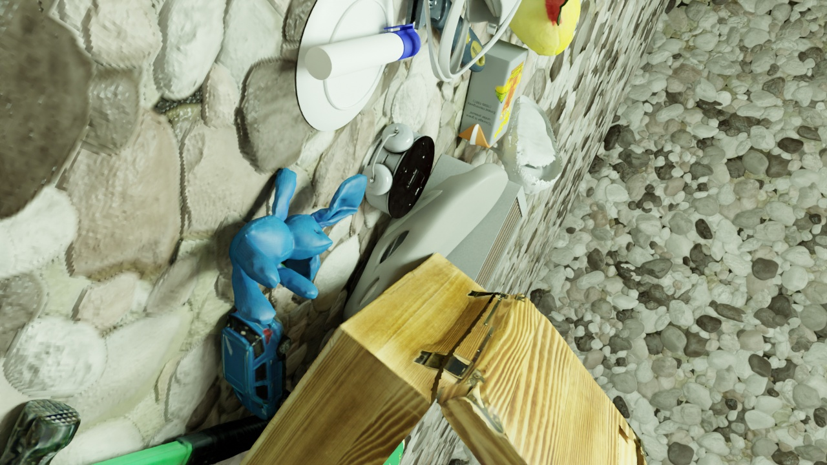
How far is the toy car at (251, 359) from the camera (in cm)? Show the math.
Edge pixels: (273, 319), (265, 420)
Real span across the view ≈ 8.6 cm
Span in pixels = √((273 − 265)² + (420 − 319)²) = 101 px
Focal length ≈ 590 px
Distance = focal length × real span / span in pixels = 590 × 8.6 / 101 = 50.2 cm
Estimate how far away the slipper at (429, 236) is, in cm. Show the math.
Edge pixels: (343, 317), (502, 168)
Real span across the view ≈ 26.4 cm
Span in pixels = √((502 − 343)² + (317 − 168)²) = 218 px
Distance = focal length × real span / span in pixels = 590 × 26.4 / 218 = 71.4 cm
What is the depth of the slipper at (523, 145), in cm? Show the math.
Edge pixels: (512, 110), (554, 184)
Real span across the view ≈ 12.8 cm
Span in pixels = √((554 − 512)² + (184 − 110)²) = 85 px
Distance = focal length × real span / span in pixels = 590 × 12.8 / 85 = 88.8 cm
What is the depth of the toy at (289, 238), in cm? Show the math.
Edge pixels: (365, 177), (242, 317)
Real span across the view ≈ 14.6 cm
Span in pixels = √((365 − 242)² + (317 − 177)²) = 186 px
Distance = focal length × real span / span in pixels = 590 × 14.6 / 186 = 46.3 cm
